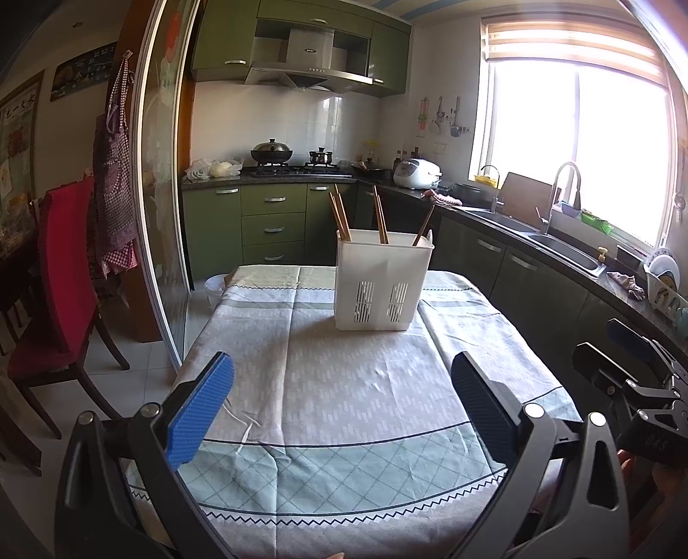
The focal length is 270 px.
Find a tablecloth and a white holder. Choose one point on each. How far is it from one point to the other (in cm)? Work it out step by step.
Tablecloth: at (344, 387), depth ≈ 33.3 cm
White holder: at (383, 282), depth ≈ 39.8 cm
Gap across the image ≈ 15.2 cm
Depth gap = 39.8 - 33.3 = 6.5 cm
Straight-line distance = √(gap across the image² + depth gap²) = √(15.2² + 6.5²) = 16.5 cm
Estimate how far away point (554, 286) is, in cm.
73.4
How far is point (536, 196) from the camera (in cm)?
114.8
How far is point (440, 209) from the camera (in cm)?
121.9
